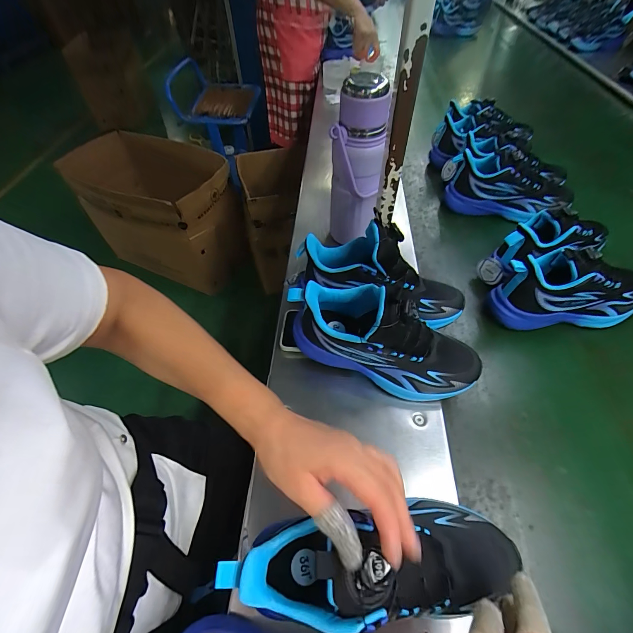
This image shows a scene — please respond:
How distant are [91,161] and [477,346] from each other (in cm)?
176.7

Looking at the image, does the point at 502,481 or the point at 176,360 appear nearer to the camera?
the point at 176,360

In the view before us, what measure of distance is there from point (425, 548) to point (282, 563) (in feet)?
0.432

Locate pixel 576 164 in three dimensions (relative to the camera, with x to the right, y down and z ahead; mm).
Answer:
(620, -361, 755)

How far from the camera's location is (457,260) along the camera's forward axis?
620 millimetres

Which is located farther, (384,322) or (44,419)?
(384,322)

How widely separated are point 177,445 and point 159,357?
0.586 ft

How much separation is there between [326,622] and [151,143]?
1.598 meters

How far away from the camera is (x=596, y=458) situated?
0.403m

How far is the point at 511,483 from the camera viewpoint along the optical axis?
1.260ft

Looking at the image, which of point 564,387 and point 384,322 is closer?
point 384,322

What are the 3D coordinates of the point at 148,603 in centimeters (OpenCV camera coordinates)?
(-15.0, 25.6, 28.3)

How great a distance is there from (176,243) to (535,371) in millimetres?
1206

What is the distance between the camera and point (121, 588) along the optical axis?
0.836ft

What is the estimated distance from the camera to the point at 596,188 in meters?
0.734

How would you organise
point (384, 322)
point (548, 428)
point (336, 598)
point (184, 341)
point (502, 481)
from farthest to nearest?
point (548, 428), point (502, 481), point (384, 322), point (184, 341), point (336, 598)

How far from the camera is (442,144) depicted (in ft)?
2.659

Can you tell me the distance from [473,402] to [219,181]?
113.9 cm

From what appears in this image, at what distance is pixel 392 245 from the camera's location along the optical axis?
417mm

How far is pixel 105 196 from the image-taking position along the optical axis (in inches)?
44.36

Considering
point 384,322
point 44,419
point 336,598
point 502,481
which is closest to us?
point 44,419

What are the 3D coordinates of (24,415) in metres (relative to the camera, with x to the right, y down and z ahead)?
(-0.149, 0.050, 0.162)

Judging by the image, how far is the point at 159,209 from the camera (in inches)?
43.44
